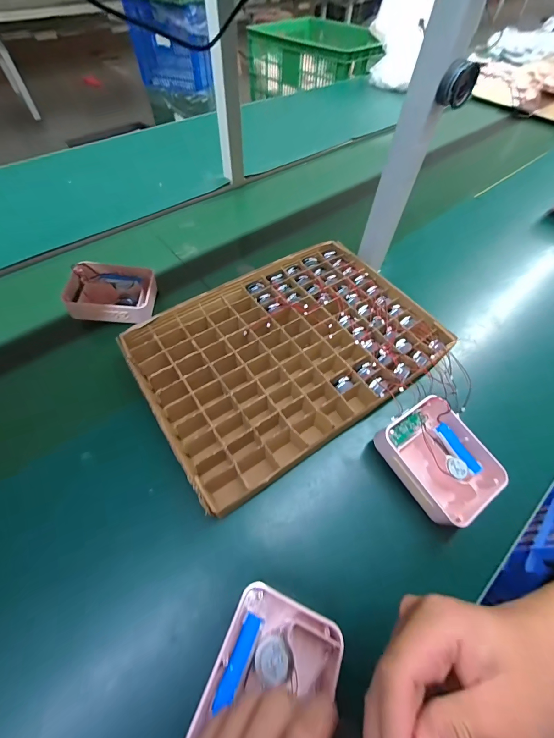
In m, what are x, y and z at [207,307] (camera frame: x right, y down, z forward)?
(-0.107, -0.095, 0.454)

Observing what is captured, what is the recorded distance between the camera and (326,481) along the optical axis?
38.1 cm

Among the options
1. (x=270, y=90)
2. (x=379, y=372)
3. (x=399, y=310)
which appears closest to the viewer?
(x=379, y=372)

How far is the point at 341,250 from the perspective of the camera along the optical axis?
537 mm

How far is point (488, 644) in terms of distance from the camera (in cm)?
16.5

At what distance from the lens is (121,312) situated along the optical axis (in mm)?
471

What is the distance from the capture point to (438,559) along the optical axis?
13.46 inches

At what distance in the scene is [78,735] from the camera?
38.4 cm

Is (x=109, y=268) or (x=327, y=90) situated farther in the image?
(x=327, y=90)

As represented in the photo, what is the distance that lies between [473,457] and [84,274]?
642 millimetres

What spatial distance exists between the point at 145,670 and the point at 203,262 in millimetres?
723

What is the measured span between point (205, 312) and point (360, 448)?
29.9cm

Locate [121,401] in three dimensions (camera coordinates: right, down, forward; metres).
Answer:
(-0.301, 0.063, 0.569)

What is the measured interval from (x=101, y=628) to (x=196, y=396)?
414 millimetres

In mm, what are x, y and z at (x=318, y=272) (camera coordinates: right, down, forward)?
(72, -167, 506)

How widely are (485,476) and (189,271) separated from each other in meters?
0.598

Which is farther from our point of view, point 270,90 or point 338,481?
point 270,90

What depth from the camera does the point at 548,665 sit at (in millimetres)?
166

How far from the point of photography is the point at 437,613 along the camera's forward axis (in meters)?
0.175

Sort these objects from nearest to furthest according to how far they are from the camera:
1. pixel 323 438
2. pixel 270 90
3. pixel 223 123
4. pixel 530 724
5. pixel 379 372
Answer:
pixel 530 724, pixel 323 438, pixel 379 372, pixel 223 123, pixel 270 90

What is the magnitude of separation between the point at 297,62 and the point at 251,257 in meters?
1.322

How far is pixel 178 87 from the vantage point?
2.045 metres

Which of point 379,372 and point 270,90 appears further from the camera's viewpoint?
point 270,90
